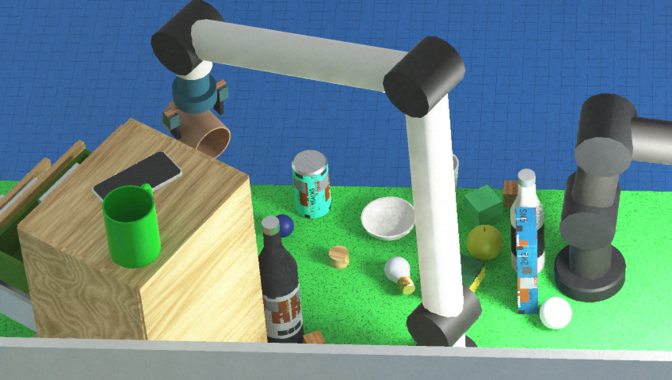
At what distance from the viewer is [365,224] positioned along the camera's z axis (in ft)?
18.338

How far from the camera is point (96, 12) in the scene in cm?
695.6

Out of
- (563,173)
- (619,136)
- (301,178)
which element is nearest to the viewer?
(619,136)

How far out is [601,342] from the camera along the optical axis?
5.386m

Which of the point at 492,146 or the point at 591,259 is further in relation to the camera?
the point at 492,146

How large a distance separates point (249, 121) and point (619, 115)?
5.366 feet

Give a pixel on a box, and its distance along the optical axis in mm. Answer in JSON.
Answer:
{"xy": [527, 260], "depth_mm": 5338}

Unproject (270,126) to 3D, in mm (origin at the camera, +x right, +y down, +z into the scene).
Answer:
(-143, -139, 6673)

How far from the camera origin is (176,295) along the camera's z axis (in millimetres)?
4995

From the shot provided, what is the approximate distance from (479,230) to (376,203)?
219 millimetres

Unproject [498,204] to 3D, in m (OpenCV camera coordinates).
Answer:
(0.296, 0.027, 5.565)

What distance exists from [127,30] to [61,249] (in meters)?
2.010

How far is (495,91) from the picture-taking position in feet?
22.005

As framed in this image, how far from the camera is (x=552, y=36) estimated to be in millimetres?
6817

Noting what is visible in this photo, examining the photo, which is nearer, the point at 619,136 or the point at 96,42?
the point at 619,136

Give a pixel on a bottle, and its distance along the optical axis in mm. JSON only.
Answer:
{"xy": [280, 287], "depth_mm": 5285}

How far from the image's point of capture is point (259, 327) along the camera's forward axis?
529.2 centimetres

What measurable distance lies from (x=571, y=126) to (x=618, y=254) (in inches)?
46.00

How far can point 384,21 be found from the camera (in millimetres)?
6880
